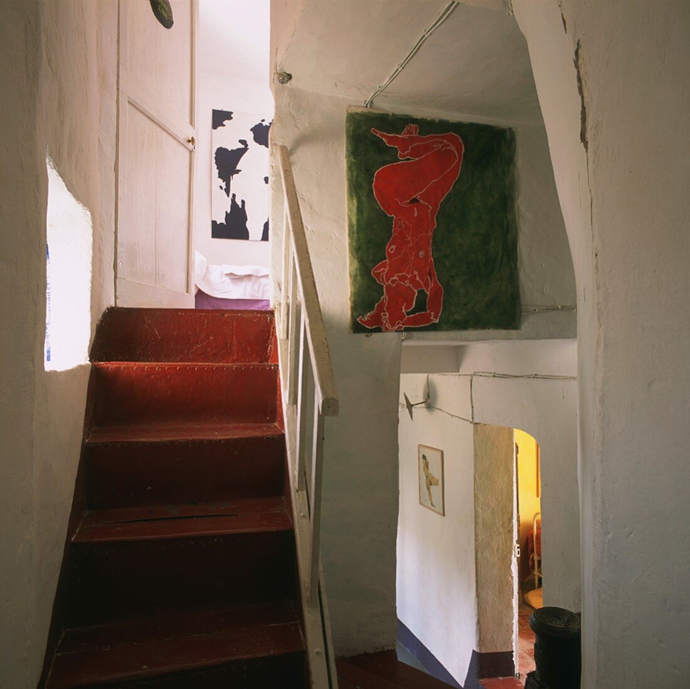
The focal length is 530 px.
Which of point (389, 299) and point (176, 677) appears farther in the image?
point (389, 299)

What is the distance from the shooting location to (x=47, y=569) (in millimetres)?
1317

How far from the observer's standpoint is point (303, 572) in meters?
1.50

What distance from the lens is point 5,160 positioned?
3.32ft

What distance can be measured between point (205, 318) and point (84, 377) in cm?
65

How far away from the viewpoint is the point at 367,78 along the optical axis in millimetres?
2271

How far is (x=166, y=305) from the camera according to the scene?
3061 millimetres

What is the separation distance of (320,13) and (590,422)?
1630mm

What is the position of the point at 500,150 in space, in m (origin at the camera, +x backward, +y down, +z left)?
(-2.61, -0.96, -0.77)

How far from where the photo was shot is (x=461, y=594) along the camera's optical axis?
4.16m

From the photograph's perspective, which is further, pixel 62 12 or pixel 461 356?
pixel 461 356

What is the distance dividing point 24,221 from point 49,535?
0.78 m

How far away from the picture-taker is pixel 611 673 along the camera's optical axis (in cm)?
114

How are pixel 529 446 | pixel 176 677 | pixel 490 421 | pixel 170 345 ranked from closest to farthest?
pixel 176 677
pixel 170 345
pixel 490 421
pixel 529 446

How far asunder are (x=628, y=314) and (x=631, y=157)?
1.06 feet

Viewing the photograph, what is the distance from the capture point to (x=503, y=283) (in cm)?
261

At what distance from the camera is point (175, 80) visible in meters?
3.12

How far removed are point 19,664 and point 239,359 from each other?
142 centimetres

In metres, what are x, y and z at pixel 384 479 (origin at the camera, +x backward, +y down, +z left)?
(-2.43, 0.62, -0.18)

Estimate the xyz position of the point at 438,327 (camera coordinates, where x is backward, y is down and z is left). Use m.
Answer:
(-2.53, -0.08, -0.45)

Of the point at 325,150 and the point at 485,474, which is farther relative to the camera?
the point at 485,474

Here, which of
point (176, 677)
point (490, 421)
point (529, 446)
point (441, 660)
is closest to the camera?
point (176, 677)

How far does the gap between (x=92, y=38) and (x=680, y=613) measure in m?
2.57
